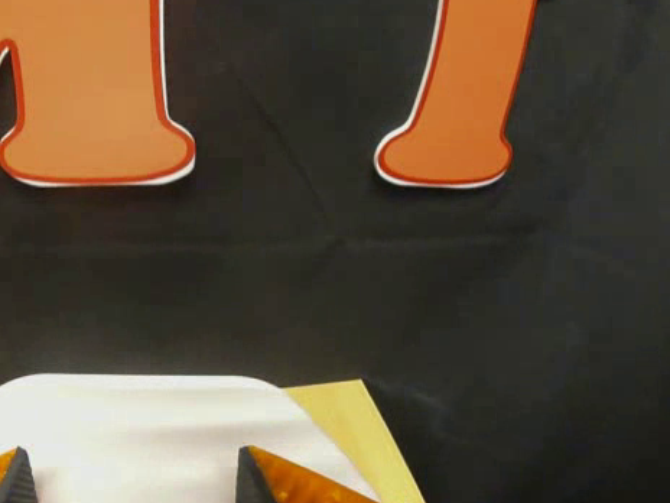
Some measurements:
How far is pixel column 523, row 211 from me, looking through this camera in centimetres?
52.2 cm

How far is pixel column 191, row 275 from me, looking through this camera in centimetres?
42.5 cm

How far is pixel column 367, row 149 from me, looking through this camera in centimetres?
39.5 cm

How far is pixel column 341, row 67 from me, looking through this camera in centimetres?
33.7 cm

How far is pixel column 149, row 268 from me, looking through this camera in centimetres?
40.0 cm

How far is pixel column 488, row 204 from me, looking through this camera in centimetres?
49.5 cm

